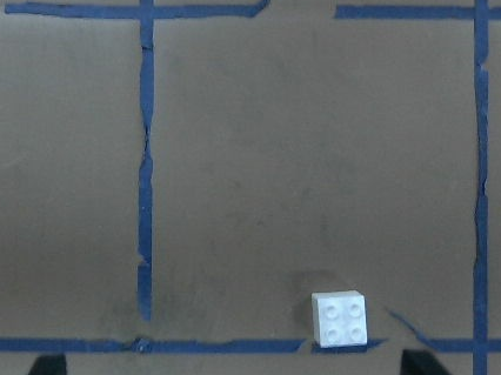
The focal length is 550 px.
The breadth of the block is about 35 mm.
The distance from the camera to the block is 366 mm.
